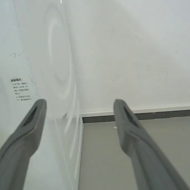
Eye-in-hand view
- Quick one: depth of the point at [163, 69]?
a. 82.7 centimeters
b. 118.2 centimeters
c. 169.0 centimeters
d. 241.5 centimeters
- a
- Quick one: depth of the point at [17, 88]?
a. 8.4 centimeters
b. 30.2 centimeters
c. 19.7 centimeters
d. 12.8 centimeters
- b
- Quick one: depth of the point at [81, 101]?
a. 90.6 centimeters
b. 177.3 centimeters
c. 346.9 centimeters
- a
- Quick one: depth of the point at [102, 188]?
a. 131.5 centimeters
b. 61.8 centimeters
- b
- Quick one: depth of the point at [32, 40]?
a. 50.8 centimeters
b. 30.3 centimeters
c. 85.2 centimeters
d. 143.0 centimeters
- b
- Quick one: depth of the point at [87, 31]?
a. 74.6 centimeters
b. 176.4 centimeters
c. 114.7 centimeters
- a
